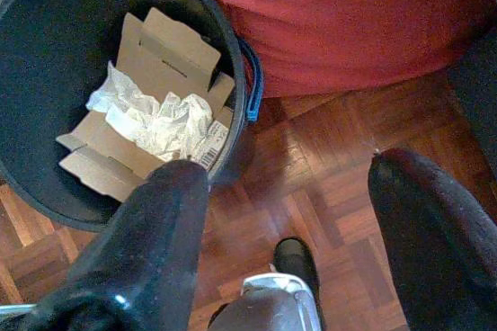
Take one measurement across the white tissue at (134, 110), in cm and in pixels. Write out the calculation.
Real size ≈ 17.7 cm
Edge pixels: (92, 94), (205, 137)
Size in pixels = √((205 − 92)² + (137 − 94)²) = 121 px
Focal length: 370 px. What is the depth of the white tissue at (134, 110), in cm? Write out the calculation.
Distance from the camera = focal length × real size ÷ size in pixels = 370 × 17.7 ÷ 121 = 54.1 cm
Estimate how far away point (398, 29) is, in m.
0.438
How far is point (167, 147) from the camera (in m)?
0.519
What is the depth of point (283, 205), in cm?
64.3
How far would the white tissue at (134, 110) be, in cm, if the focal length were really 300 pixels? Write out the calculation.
Distance from the camera = focal length × real size ÷ size in pixels = 300 × 17.7 ÷ 121 = 43.9 cm
